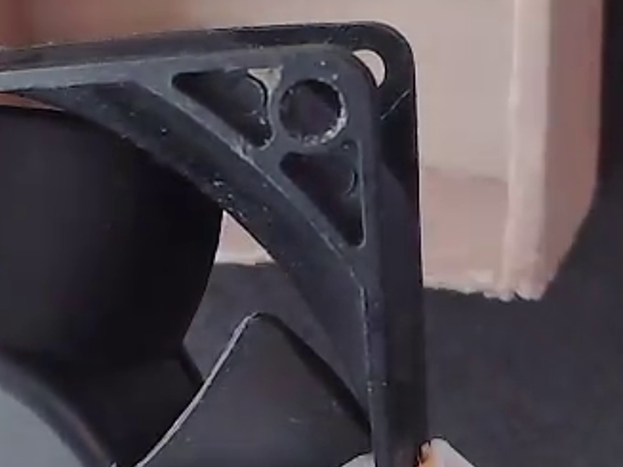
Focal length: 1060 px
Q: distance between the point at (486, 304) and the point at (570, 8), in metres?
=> 0.104
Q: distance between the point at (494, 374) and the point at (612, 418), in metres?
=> 0.034
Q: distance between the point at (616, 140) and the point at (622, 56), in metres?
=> 0.021
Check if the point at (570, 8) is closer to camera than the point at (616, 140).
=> Yes.
